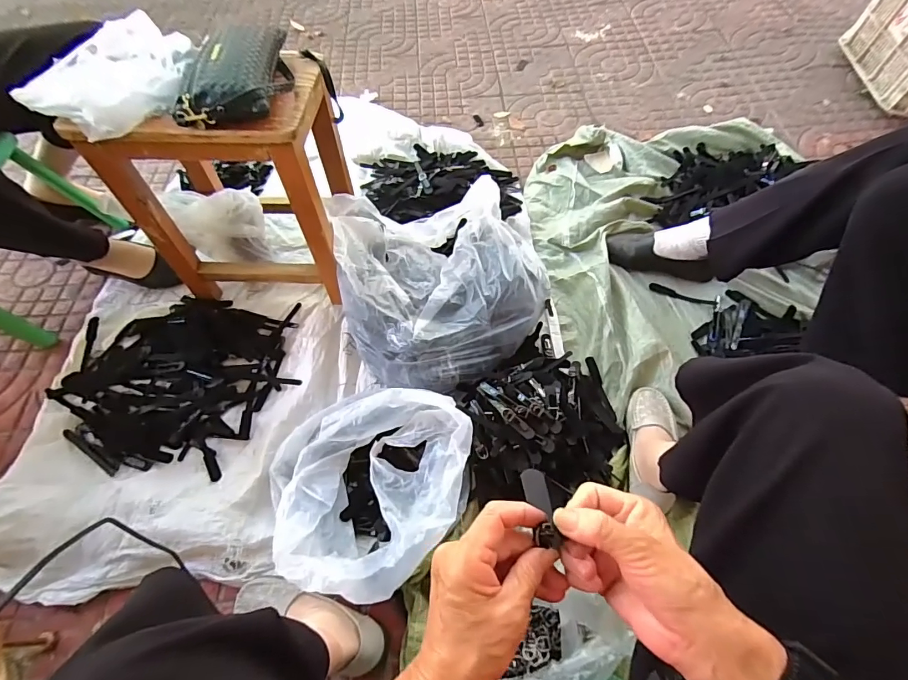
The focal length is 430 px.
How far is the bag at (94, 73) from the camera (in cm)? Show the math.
Edges: (11, 94), (196, 48)
Real size ≈ 26.6 cm
Apparent size = √((196 - 11)² + (94 - 48)²) = 191 px
Depth = focal length · real size / apparent size = 430 · 26.6 / 191 = 59.9 cm
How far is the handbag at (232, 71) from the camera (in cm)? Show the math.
Edges: (183, 78), (293, 78)
Real size ≈ 15.3 cm
Apparent size = 293 - 183 = 110 px
Depth = focal length · real size / apparent size = 430 · 15.3 / 110 = 59.8 cm
